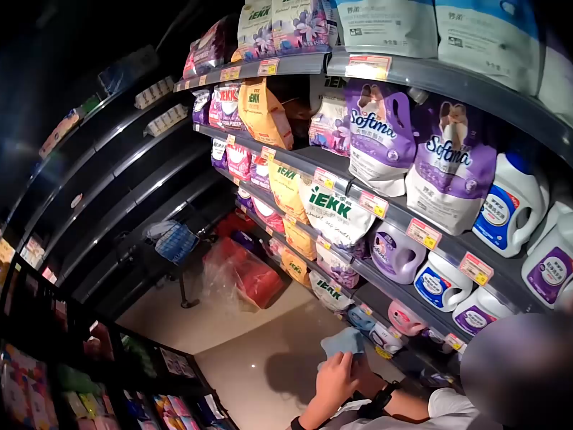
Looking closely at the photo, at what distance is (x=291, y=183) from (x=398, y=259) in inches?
18.05

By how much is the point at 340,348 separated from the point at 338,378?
0.133m

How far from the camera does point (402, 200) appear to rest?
432 mm

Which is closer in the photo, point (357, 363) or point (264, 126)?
point (357, 363)

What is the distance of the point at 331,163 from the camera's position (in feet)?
1.905

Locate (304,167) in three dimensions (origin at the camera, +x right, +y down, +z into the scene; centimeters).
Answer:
(5.1, -13.6, 62.2)

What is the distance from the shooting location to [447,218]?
32.7 cm

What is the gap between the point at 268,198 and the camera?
1.048 metres

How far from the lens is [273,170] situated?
87.3 cm

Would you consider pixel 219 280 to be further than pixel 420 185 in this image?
Yes

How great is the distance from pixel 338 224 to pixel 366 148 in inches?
11.91

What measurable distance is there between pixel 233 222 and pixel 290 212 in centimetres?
142.8

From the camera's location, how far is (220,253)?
66.29 inches

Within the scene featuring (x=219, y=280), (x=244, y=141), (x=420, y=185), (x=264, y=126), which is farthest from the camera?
(x=219, y=280)

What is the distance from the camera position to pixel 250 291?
158.2cm

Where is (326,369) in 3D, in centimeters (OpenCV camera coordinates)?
(8.7, 31.7, 37.1)

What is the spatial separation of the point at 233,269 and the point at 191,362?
885mm

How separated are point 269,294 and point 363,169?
4.586ft

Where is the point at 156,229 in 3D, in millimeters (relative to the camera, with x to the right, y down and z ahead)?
(-1088, 105, 1618)

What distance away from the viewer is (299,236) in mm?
1136

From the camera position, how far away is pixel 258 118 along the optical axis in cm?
59.9

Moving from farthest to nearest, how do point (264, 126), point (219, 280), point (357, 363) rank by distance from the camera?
point (219, 280) → point (264, 126) → point (357, 363)

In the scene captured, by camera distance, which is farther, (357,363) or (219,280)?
(219,280)
